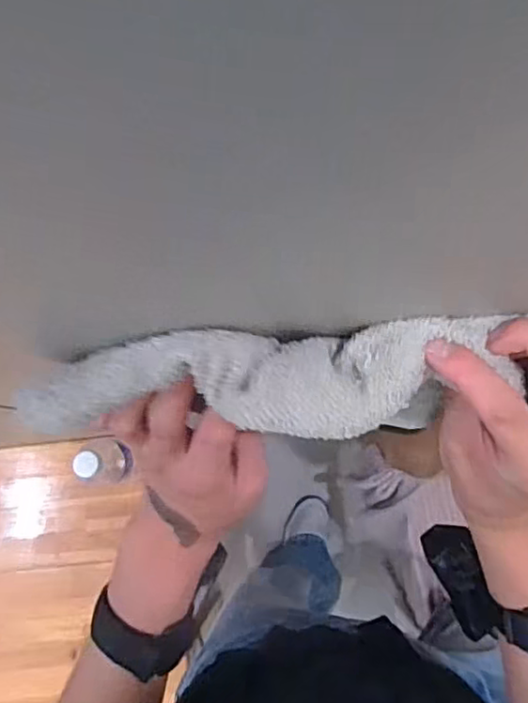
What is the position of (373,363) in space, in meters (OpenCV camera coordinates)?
(0.047, 0.005, 0.266)

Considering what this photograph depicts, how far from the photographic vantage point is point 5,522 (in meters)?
1.044

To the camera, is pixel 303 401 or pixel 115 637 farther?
pixel 115 637

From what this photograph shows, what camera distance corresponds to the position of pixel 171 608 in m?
0.393

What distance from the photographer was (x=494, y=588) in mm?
353

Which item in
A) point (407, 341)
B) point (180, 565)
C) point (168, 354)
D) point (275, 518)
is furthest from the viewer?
point (275, 518)

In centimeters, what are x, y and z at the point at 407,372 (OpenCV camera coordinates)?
(6.1, 0.9, 26.4)

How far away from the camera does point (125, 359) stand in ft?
0.815

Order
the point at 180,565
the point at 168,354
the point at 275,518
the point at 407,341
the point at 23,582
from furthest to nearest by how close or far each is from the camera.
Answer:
the point at 275,518 > the point at 23,582 > the point at 180,565 > the point at 407,341 > the point at 168,354

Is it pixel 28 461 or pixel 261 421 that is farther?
pixel 28 461

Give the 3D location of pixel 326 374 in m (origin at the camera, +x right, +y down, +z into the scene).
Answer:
(0.026, 0.009, 0.255)

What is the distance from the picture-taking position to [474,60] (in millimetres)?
588

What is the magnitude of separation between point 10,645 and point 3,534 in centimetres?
16.8

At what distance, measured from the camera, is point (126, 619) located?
0.391 metres

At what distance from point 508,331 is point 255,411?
0.118 metres

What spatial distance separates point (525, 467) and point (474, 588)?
0.143m

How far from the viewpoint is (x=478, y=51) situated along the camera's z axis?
580mm

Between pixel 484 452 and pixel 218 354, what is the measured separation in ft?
0.473

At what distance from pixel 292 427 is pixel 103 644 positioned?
9.43 inches

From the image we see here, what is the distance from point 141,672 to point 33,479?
0.724 meters

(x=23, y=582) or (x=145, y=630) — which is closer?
(x=145, y=630)

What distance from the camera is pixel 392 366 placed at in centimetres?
26.3

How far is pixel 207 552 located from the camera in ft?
1.291
